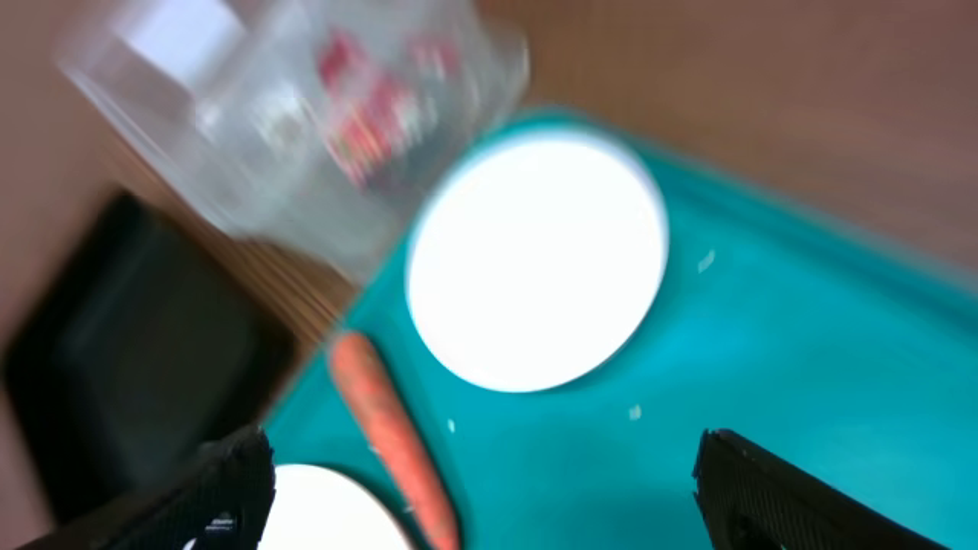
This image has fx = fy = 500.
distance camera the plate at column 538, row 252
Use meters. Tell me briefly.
Seen from the camera, the plate at column 538, row 252 lies at a depth of 0.265m.
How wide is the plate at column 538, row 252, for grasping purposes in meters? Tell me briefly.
The true width of the plate at column 538, row 252 is 0.120m.
